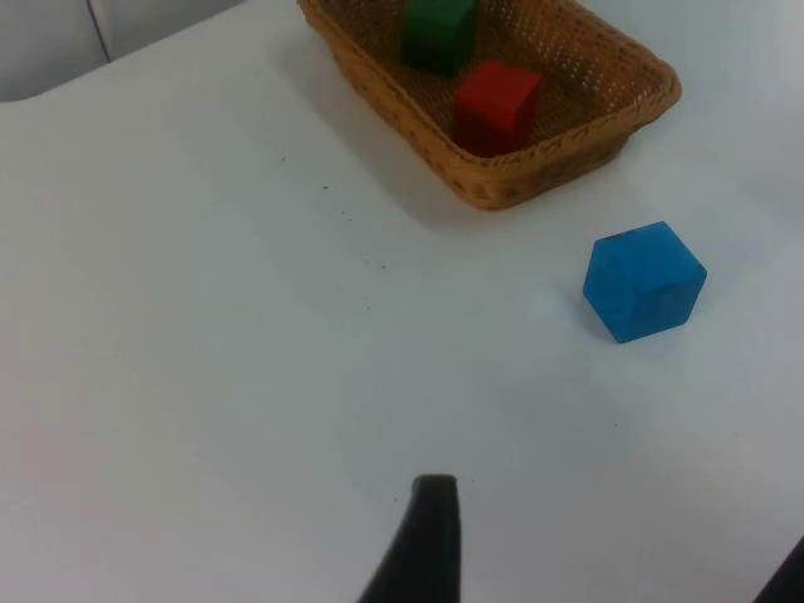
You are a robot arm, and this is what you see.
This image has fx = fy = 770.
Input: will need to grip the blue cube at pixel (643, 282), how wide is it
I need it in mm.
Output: 74 mm.
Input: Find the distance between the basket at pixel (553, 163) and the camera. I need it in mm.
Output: 527 mm.
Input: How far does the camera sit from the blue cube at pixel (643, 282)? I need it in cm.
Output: 46.3 cm.
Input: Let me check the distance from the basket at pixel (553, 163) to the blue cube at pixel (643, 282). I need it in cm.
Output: 11.3 cm.
